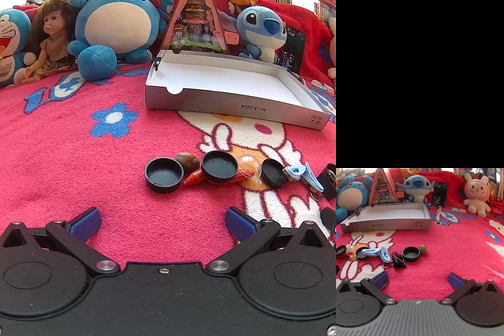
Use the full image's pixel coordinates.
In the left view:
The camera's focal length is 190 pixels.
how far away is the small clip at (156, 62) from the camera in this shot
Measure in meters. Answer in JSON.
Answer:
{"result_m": 0.328}
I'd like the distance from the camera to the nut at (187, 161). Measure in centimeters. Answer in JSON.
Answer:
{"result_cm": 17.6}
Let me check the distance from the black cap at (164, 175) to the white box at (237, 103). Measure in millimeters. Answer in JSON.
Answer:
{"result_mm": 150}
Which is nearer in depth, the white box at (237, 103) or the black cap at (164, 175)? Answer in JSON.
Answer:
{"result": "black cap"}
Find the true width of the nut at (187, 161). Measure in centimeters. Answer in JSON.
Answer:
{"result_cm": 1.6}
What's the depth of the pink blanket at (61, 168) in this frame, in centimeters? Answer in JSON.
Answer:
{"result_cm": 18.3}
